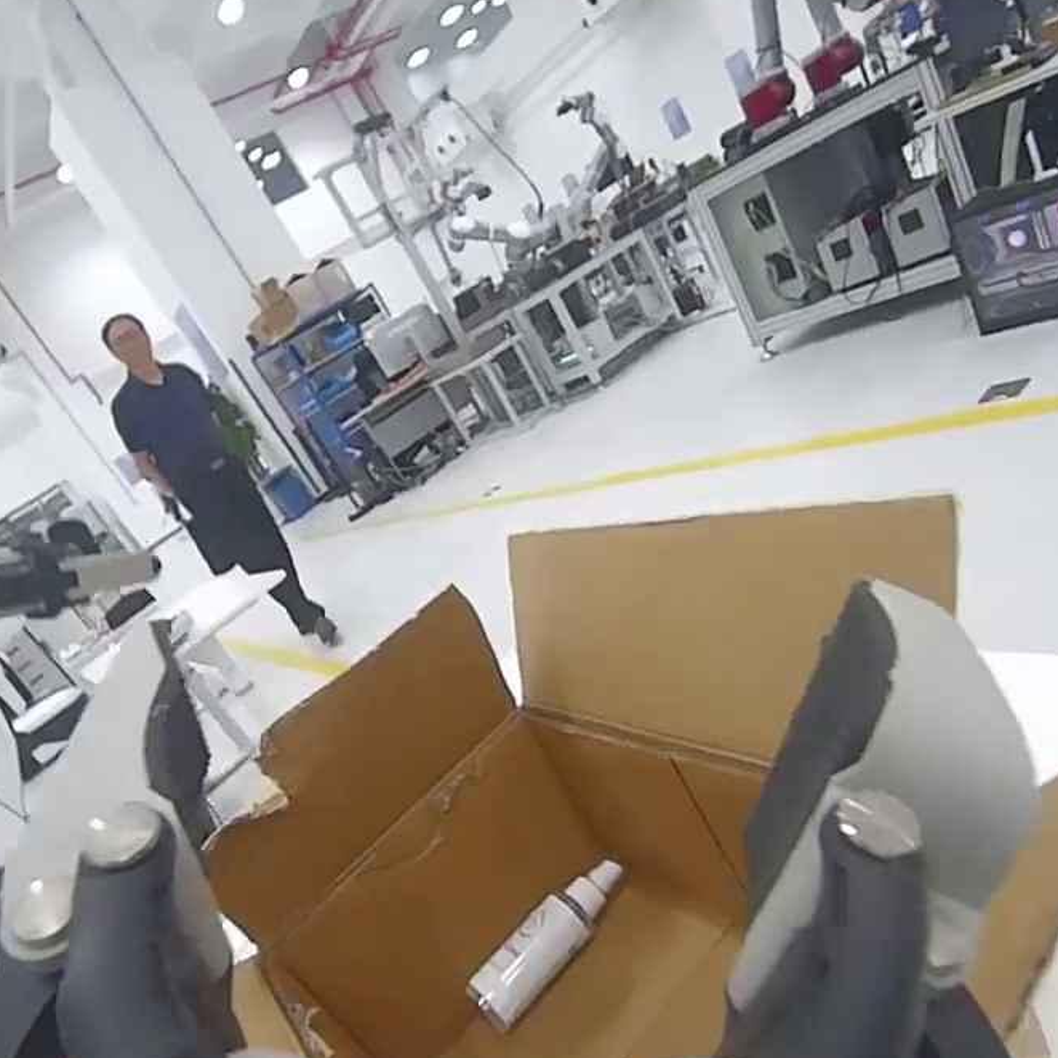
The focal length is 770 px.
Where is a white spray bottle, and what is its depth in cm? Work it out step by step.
Pixel: (546, 949)
Edge pixels: (483, 1012), (617, 863)
Size in the image = √((617 - 483)² + (1012 - 863)²) = 200 px
Actual size ≈ 13.5 cm
Depth = focal length · actual size / size in the image = 770 · 13.5 / 200 = 52.0 cm
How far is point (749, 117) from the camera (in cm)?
335.1
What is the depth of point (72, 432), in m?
6.76
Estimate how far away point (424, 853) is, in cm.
50.1
